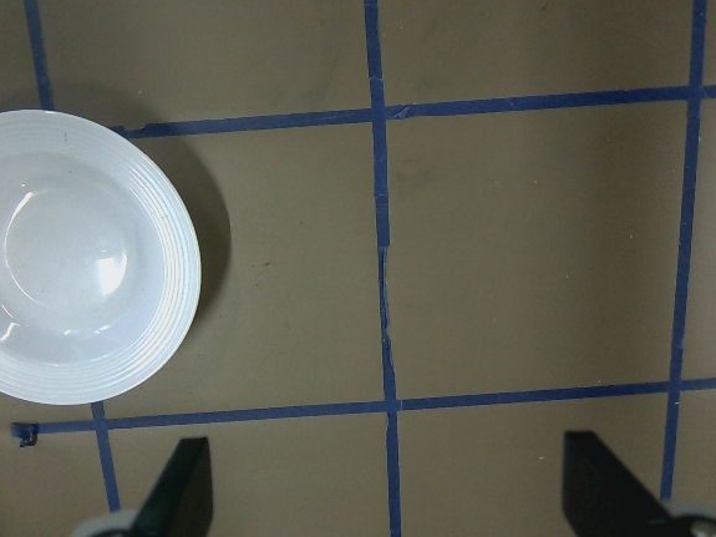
Distance of the plate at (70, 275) from the lens? Give it in cm. Number only. Answer: 45
Is the plate left or right of the gripper, and by how much? Give it in cm. Number only. Positive means right. Answer: -22
